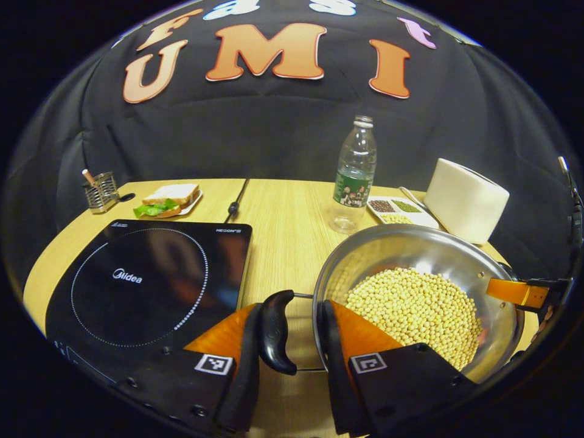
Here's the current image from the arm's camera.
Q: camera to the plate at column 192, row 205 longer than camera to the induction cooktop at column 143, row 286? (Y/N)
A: Y.
